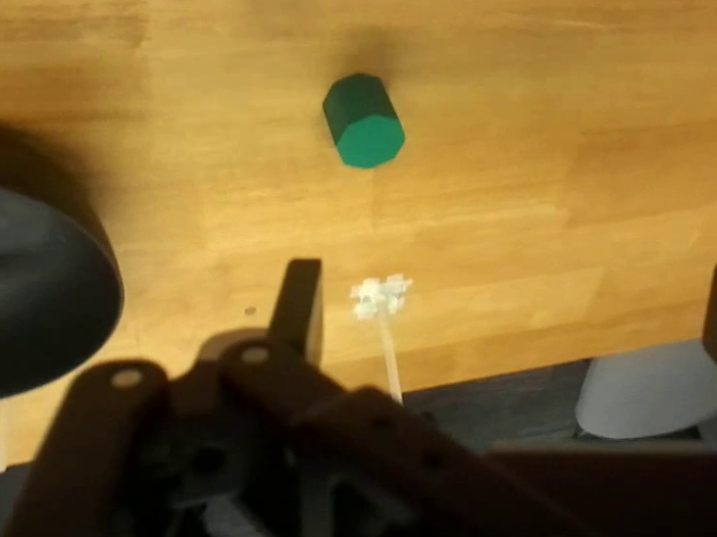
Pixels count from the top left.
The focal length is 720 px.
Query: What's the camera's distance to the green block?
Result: The camera is 15.0 in from the green block.
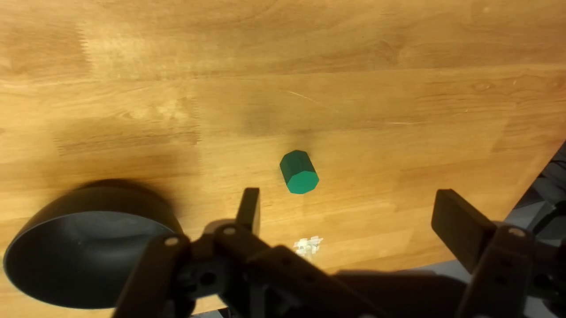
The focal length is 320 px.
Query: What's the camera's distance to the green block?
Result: The camera is 14.5 in from the green block.
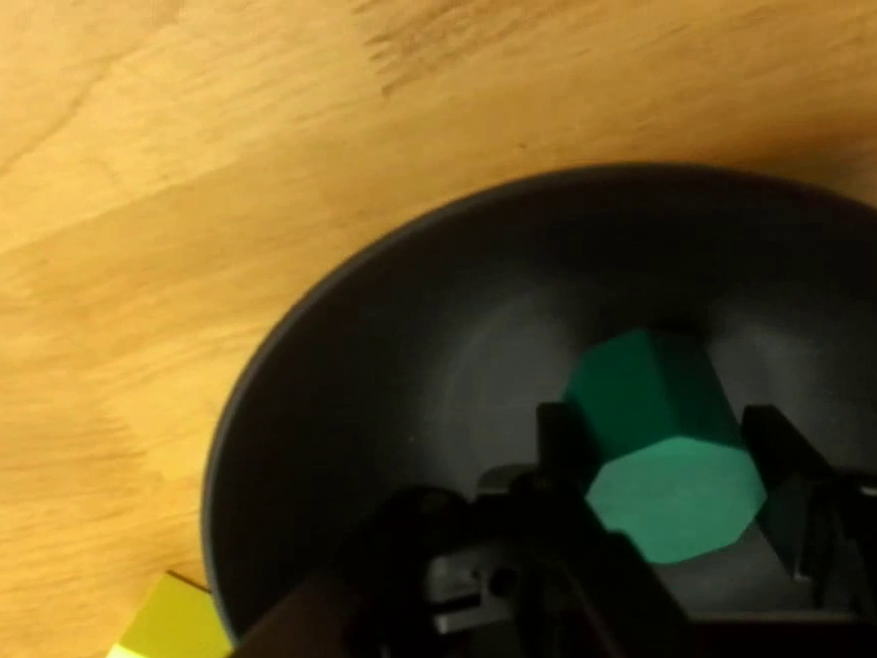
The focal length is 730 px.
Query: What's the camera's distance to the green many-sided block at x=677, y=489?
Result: The camera is 5.7 in from the green many-sided block at x=677, y=489.
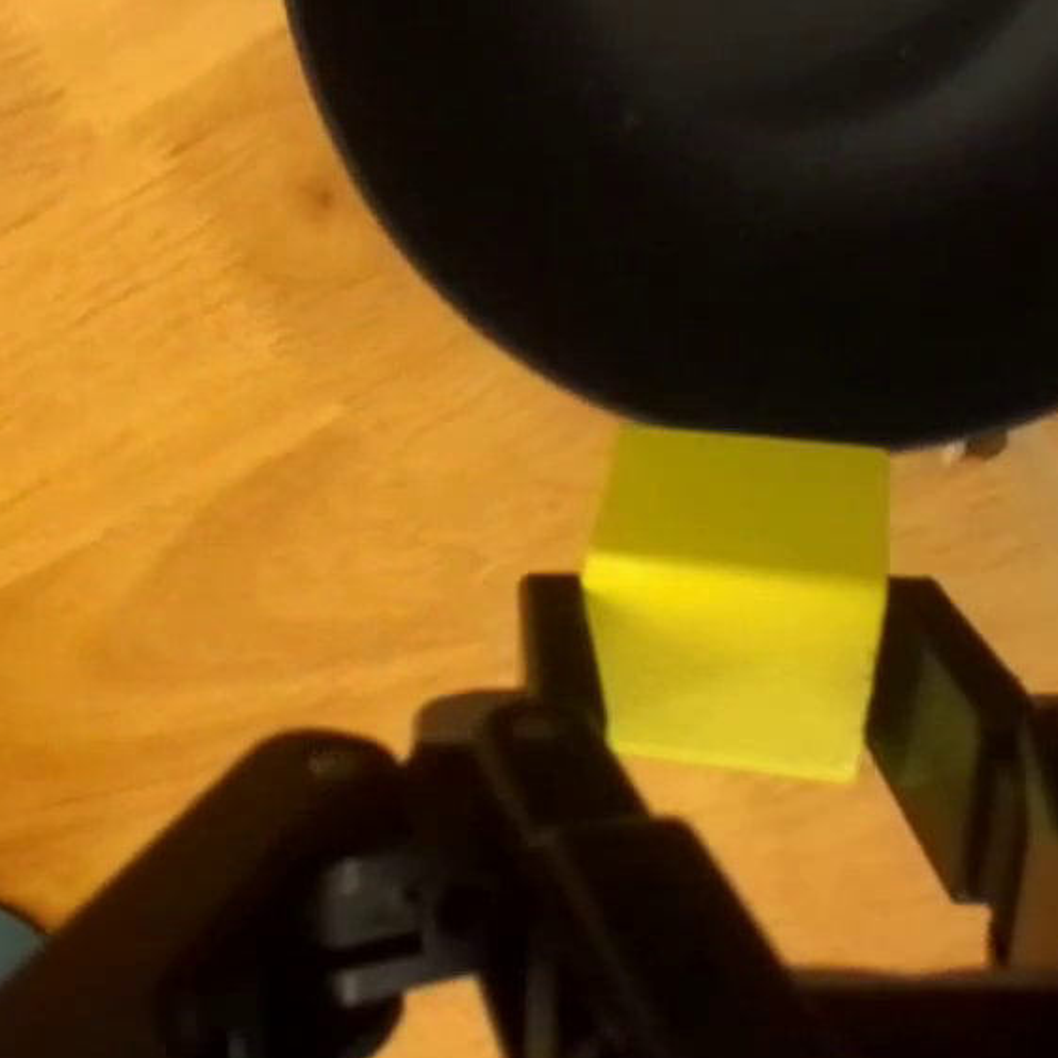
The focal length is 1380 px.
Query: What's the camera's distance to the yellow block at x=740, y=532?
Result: The camera is 6.3 in from the yellow block at x=740, y=532.
